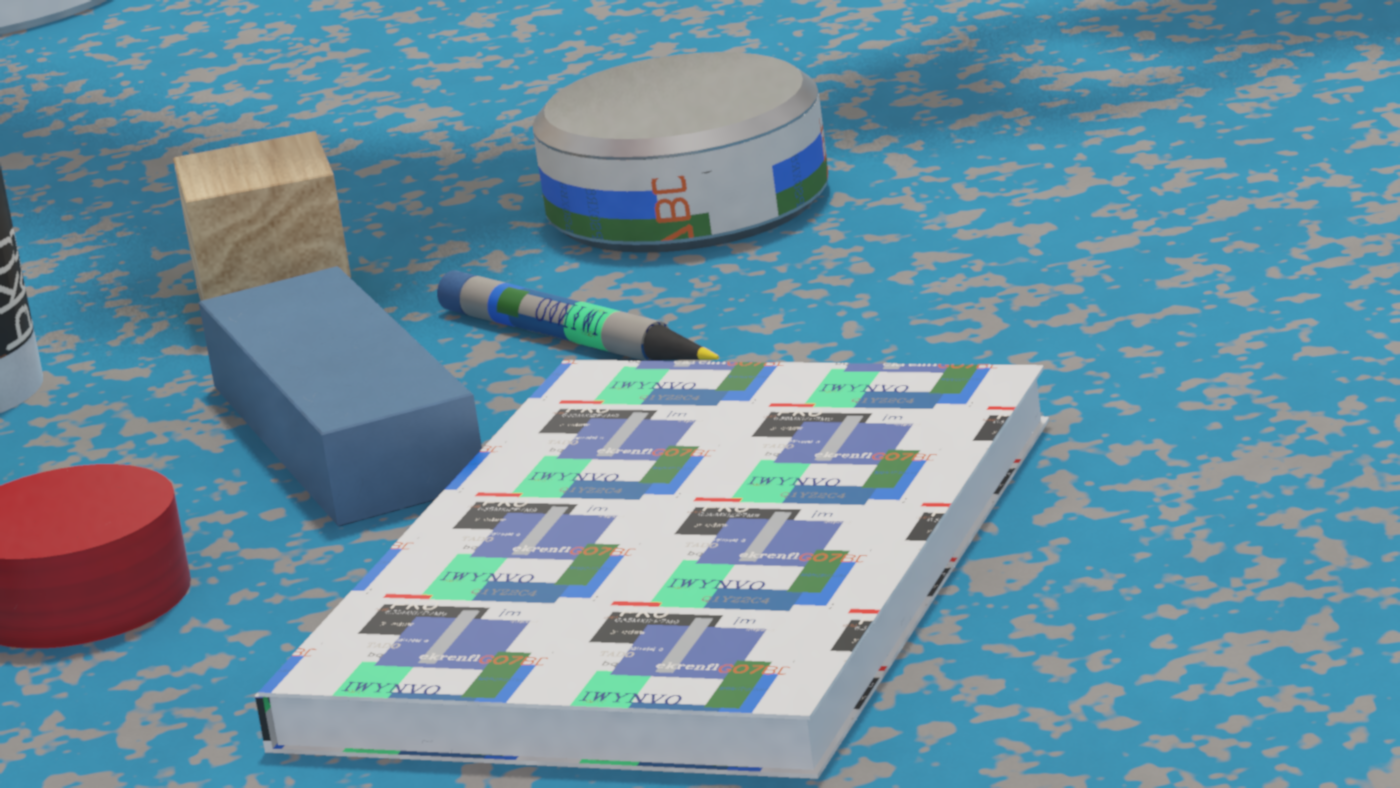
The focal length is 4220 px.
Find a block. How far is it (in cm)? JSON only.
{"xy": [260, 213], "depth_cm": 119.3}
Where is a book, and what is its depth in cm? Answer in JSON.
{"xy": [666, 569], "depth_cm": 97.9}
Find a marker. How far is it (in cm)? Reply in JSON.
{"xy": [566, 319], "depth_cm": 115.7}
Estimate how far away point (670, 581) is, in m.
0.972
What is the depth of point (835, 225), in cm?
122.4
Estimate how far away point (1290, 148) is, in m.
1.235
